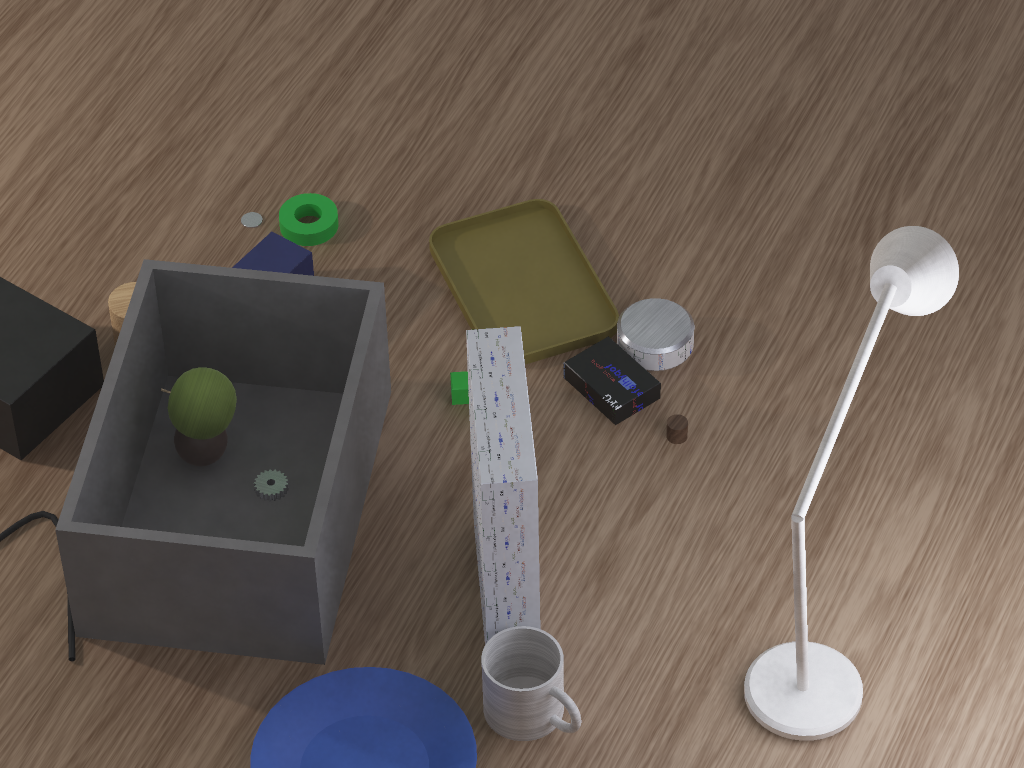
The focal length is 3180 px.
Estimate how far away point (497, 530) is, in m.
3.042
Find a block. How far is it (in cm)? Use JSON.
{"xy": [459, 387], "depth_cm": 344.3}
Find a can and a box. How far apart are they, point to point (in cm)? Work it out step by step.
Can: pixel (656, 333), depth: about 348.1 cm
Box: pixel (612, 380), depth: about 344.7 cm
Gap in the image plane: about 7.1 cm
Depth gap = 348.1 - 344.7 = 3.4 cm
Distance = sqrt(gap in the image plane^2 + depth gap^2) = sqrt(7.1^2 + 3.4^2) = 7.9 cm
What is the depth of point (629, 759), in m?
3.136
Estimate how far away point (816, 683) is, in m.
3.173
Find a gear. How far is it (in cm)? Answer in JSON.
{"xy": [273, 480], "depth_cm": 337.7}
